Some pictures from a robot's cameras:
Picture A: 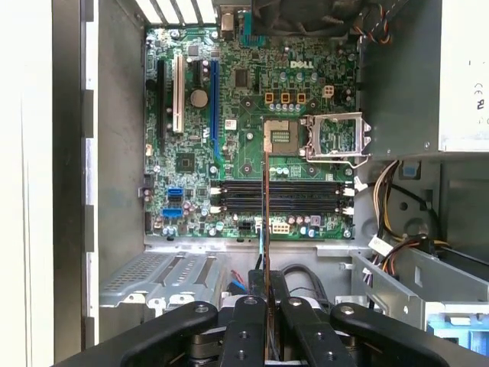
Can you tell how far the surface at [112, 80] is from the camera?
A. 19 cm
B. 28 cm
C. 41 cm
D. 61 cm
B
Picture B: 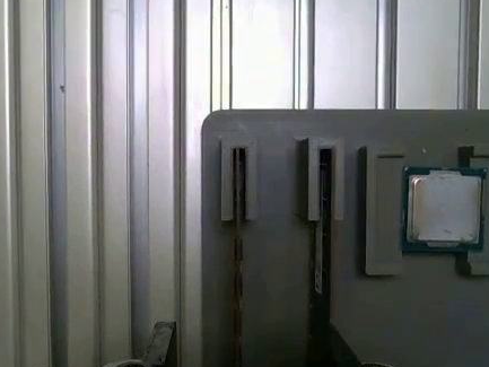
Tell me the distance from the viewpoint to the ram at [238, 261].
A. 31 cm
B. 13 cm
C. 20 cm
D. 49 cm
C
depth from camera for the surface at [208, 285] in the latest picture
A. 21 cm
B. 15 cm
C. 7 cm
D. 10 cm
A
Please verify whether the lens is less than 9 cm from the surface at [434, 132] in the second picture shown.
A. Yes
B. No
B
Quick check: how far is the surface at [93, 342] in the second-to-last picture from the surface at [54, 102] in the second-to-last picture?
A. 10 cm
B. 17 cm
B
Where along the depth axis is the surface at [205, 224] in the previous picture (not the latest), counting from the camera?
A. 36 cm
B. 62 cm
A
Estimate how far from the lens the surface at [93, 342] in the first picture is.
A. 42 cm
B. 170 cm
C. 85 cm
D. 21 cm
D
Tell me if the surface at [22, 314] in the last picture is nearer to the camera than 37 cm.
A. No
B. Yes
B
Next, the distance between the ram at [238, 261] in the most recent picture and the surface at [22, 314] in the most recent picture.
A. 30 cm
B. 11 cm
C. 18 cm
B
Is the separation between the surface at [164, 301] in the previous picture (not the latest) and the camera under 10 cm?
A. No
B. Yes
A
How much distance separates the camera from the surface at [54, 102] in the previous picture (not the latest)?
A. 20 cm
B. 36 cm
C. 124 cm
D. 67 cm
A
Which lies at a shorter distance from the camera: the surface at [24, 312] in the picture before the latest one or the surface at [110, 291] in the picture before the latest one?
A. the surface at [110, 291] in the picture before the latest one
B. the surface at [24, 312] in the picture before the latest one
A
